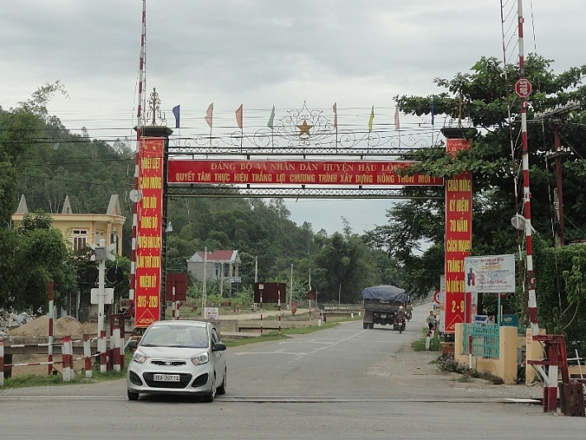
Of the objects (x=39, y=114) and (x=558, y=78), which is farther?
(x=39, y=114)

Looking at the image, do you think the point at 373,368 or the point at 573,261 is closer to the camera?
the point at 573,261

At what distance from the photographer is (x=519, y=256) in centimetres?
2280

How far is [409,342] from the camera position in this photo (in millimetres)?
46062

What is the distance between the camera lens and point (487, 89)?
29.7 metres

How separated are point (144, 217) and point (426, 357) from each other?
12.0 m

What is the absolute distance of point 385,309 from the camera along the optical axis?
6506 cm

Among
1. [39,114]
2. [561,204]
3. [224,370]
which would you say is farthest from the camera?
[39,114]

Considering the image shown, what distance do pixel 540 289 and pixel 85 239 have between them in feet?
202

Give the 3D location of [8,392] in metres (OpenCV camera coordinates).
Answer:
(-5.58, 3.39, 17.05)

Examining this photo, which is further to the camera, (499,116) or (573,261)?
(499,116)

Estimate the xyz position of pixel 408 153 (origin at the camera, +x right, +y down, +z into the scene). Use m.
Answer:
(3.82, -2.19, 28.81)

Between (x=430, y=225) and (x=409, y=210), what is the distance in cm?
822

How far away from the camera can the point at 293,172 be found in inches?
1140

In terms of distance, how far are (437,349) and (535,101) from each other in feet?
45.8

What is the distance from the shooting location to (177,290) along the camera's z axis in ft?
114

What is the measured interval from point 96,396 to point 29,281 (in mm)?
22153

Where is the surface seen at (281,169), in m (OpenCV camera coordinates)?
(-0.40, -1.68, 28.94)

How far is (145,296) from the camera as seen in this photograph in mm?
28703

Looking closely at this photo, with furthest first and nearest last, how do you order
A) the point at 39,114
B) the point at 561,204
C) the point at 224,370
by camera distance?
the point at 39,114
the point at 561,204
the point at 224,370

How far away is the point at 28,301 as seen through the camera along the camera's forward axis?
37.9 meters

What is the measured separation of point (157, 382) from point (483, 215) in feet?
56.4

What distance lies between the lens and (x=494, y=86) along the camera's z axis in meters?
29.7
